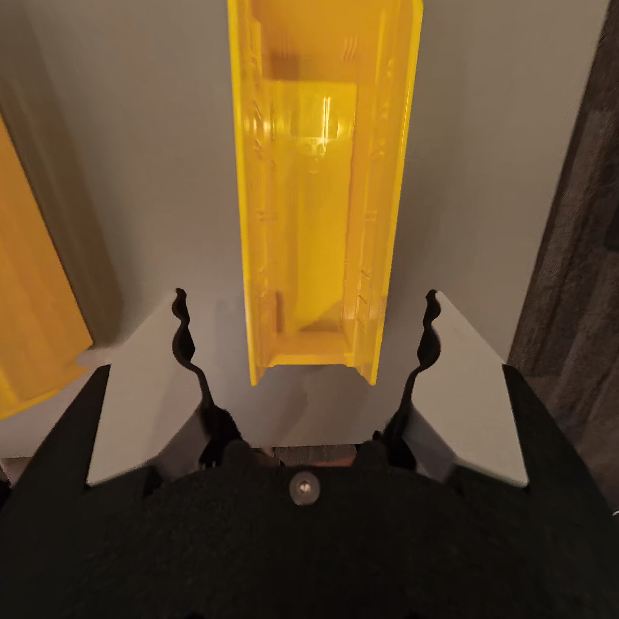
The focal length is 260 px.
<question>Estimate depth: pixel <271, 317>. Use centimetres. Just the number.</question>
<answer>27.1</answer>
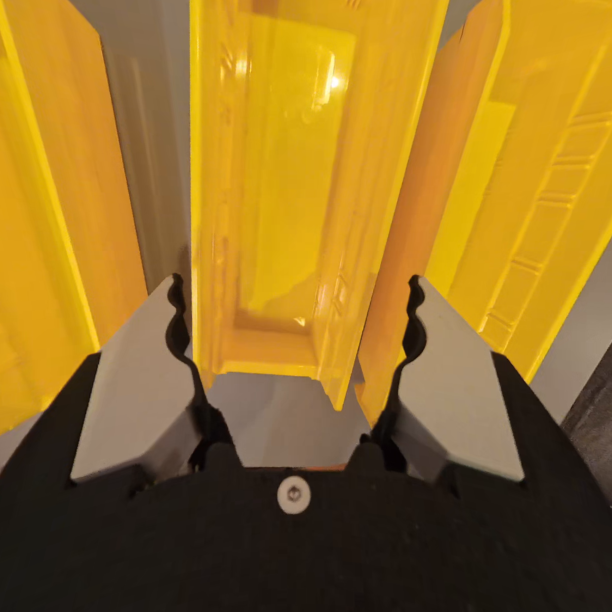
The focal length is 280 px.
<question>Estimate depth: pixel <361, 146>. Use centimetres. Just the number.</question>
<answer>19.4</answer>
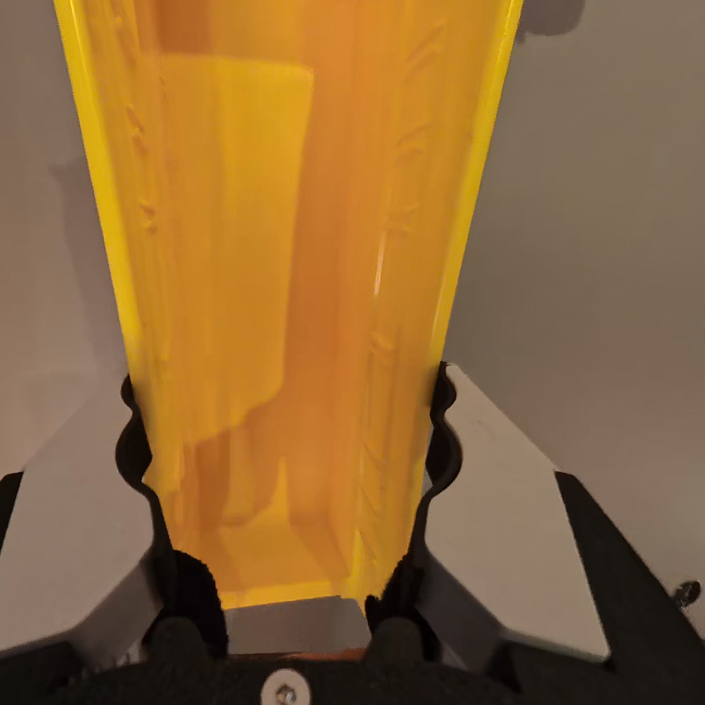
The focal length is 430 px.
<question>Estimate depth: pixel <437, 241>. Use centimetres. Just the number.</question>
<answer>13.9</answer>
